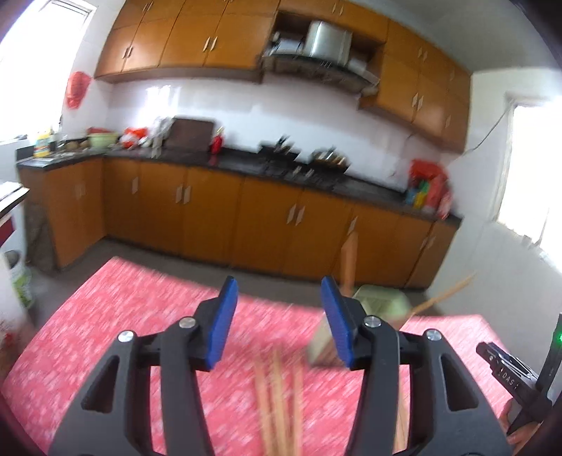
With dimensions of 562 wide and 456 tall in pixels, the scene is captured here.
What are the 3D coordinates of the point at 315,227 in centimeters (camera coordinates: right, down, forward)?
(24.3, -1.4, 148.4)

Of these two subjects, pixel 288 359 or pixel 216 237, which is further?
pixel 216 237

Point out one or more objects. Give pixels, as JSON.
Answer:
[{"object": "red tablecloth", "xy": [105, 326]}]

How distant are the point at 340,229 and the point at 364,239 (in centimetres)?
22.3

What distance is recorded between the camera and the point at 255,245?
1519 mm

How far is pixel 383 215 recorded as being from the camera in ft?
4.827

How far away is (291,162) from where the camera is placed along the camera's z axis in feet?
5.182

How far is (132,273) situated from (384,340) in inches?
20.74

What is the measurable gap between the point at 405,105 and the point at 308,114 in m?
0.868

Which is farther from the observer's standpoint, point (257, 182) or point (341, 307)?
point (257, 182)

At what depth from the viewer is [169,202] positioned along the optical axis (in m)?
1.366

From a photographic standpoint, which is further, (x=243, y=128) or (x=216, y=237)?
(x=243, y=128)

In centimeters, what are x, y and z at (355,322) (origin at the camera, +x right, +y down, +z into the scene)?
(3.1, 3.8, 7.8)

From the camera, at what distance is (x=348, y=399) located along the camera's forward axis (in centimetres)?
26.3

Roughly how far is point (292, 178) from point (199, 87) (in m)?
1.278

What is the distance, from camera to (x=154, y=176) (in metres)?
1.288

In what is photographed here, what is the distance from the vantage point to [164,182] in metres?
1.309

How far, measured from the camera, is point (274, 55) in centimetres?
114.7
